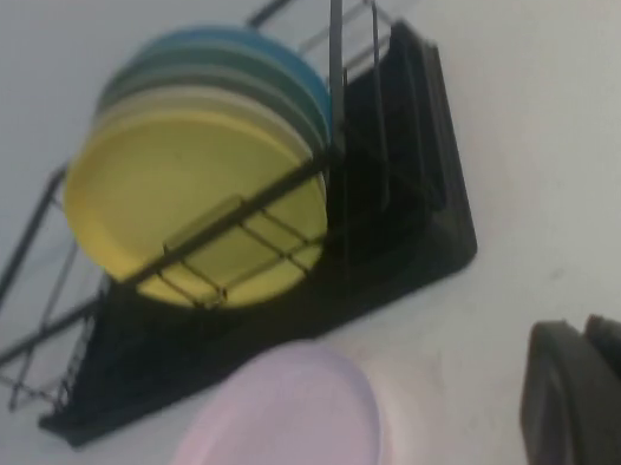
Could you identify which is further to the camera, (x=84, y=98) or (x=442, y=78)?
(x=84, y=98)

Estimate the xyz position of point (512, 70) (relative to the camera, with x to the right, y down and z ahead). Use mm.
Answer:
(149, -120, 531)

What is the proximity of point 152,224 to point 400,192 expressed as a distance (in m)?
0.191

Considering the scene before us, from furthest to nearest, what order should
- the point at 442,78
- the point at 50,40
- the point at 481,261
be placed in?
1. the point at 50,40
2. the point at 442,78
3. the point at 481,261

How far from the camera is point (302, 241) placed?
1.654ft

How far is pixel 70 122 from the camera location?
83.9 centimetres

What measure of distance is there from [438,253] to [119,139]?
0.225 metres

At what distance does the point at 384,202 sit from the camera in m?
0.456

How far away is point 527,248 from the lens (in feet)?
1.364

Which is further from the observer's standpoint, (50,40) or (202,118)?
(50,40)

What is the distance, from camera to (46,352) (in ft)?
2.742

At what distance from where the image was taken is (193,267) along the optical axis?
542 millimetres

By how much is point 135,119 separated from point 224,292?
152 millimetres

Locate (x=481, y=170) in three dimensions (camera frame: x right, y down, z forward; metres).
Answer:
(0.116, -0.042, 0.488)

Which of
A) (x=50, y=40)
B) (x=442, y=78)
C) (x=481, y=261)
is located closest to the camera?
(x=481, y=261)

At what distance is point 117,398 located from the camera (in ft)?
1.939

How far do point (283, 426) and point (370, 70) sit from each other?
0.326 meters

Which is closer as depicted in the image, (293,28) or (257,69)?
(257,69)

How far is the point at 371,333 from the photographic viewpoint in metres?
0.467

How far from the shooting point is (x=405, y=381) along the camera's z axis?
42.0 centimetres

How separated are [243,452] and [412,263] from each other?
17.1cm

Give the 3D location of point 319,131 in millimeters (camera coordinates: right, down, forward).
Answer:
(6, -70, 495)

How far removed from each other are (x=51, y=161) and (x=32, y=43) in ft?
0.523
